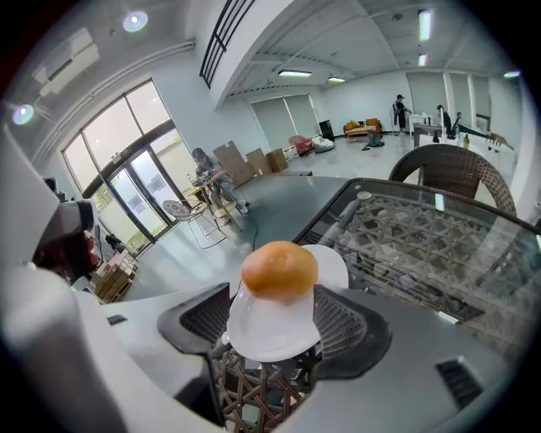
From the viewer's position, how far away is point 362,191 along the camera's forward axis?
23.9 cm

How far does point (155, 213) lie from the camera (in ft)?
9.272

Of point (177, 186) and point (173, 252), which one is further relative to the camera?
point (177, 186)

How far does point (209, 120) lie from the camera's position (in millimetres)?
2714

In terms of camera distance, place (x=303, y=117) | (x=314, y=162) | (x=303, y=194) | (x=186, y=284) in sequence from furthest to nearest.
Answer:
(x=303, y=117), (x=314, y=162), (x=303, y=194), (x=186, y=284)

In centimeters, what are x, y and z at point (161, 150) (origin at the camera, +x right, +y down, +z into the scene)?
(-287.9, -182.4, 249.5)

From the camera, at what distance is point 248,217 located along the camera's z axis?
6.297 feet

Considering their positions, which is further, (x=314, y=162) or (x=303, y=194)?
(x=314, y=162)

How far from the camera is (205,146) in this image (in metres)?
2.935

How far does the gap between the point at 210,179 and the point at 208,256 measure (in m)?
0.956

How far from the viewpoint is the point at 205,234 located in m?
2.009

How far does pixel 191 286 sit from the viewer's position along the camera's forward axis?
1.218 metres

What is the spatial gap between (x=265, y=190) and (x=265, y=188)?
148mm

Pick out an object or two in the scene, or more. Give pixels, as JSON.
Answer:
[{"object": "small white plate", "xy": [268, 330]}]

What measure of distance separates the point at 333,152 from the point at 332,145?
61.5 centimetres

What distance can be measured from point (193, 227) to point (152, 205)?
1638 mm

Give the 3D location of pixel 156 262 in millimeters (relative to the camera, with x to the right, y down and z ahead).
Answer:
(-2259, 834, 1970)

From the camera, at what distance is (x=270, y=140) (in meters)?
3.965
